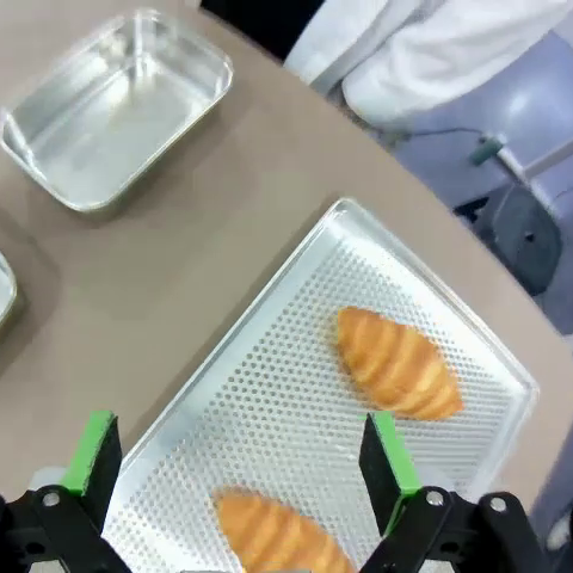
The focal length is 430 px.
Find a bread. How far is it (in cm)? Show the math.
Position in the image: (394, 364)
Edge pixels: (357, 387), (429, 341)
Size in the image = sqrt((429 - 357)**2 + (387 - 341)**2) = 85 px
Actual size ~ 7.1 cm
Distance from the camera = focal length * actual size / size in the image = 430 * 7.1 / 85 = 35.9 cm
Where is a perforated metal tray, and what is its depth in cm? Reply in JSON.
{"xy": [267, 420], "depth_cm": 34.9}
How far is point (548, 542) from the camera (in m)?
1.310
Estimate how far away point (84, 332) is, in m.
0.336
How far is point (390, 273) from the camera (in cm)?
39.2
